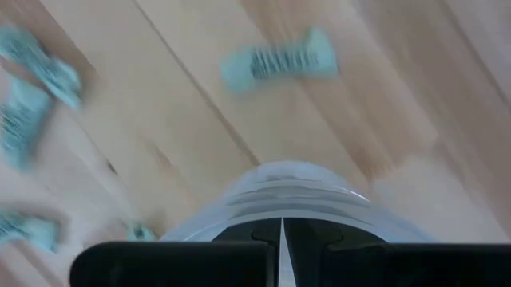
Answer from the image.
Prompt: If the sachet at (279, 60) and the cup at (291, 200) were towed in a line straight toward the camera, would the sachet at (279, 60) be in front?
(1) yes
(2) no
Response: (2) no

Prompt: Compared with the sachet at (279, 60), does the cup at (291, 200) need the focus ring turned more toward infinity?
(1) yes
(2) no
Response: (2) no

